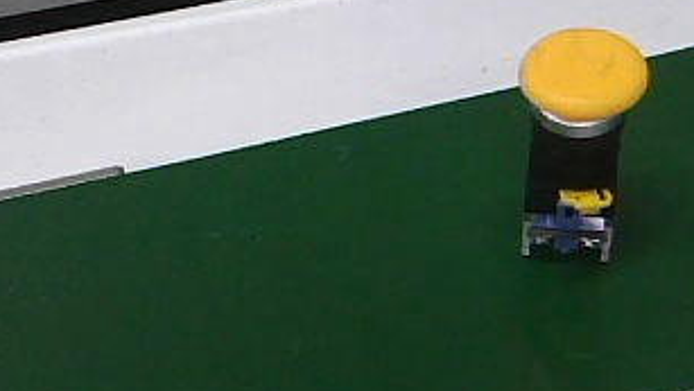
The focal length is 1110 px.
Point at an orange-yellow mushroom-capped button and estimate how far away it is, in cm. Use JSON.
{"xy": [582, 75], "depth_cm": 32.6}
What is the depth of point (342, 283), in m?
0.383
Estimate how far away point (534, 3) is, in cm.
57.6
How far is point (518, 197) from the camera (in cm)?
40.0
